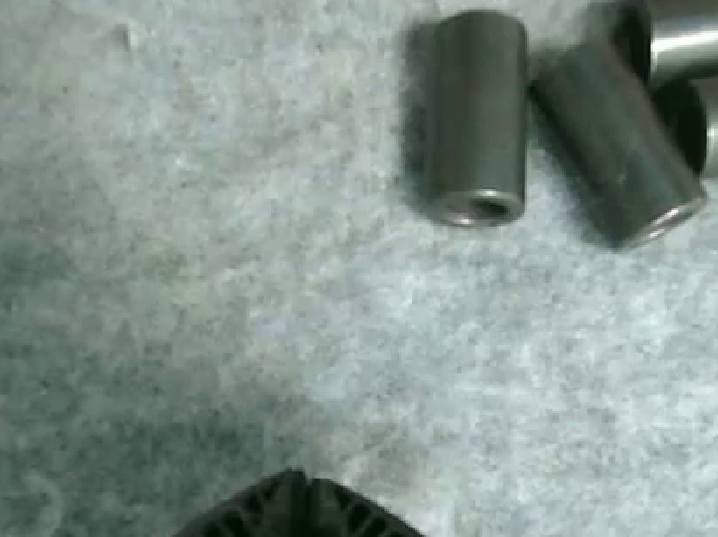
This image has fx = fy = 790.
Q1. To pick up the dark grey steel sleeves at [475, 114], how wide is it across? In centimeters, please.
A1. 1.8 cm

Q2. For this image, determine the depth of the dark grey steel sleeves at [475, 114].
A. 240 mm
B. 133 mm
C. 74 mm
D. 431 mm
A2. B

